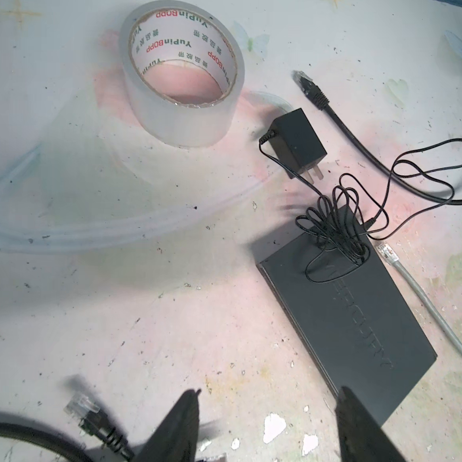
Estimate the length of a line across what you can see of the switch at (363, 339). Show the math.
Actual size ≈ 15.9 cm
Edge pixels: (301, 234), (401, 402)
Size in pixels = √((401 - 301)² + (402 - 234)²) = 196 px
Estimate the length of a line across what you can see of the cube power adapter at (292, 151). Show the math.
Actual size ≈ 4.1 cm
Edge pixels: (279, 159), (318, 137)
Size in pixels = √((318 - 279)² + (159 - 137)²) = 45 px
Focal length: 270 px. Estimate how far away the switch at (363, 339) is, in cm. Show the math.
Distance = focal length · actual size / size in pixels = 270 · 15.9 / 196 = 21.9 cm
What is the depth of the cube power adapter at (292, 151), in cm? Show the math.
Distance = focal length · actual size / size in pixels = 270 · 4.1 / 45 = 24.6 cm
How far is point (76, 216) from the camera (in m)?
0.200
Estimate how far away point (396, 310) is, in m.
0.246
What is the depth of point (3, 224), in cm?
18.5
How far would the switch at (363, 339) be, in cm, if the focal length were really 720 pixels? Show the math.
Distance = focal length · actual size / size in pixels = 720 · 15.9 / 196 = 58.4 cm
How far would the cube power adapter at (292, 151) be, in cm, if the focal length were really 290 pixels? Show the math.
Distance = focal length · actual size / size in pixels = 290 · 4.1 / 45 = 26.4 cm
